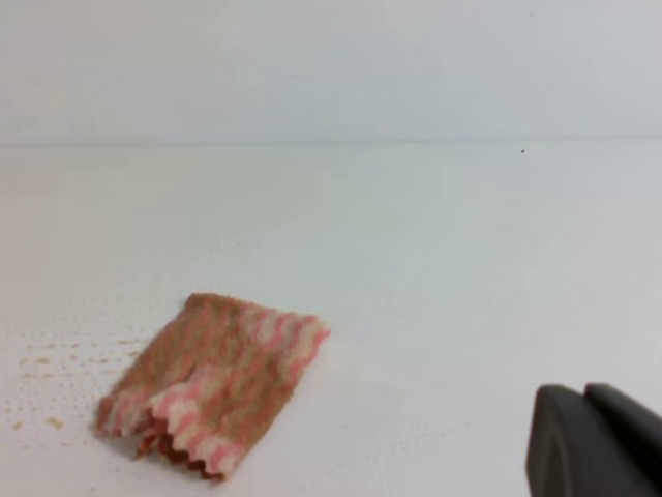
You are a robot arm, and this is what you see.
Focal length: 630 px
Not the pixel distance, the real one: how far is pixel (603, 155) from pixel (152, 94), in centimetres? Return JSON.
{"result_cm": 47.6}

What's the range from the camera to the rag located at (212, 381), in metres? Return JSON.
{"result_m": 0.366}

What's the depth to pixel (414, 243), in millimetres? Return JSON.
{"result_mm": 514}

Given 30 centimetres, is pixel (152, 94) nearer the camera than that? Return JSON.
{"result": false}

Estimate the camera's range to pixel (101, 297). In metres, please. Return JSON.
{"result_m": 0.437}

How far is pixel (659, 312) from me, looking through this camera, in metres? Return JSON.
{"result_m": 0.463}

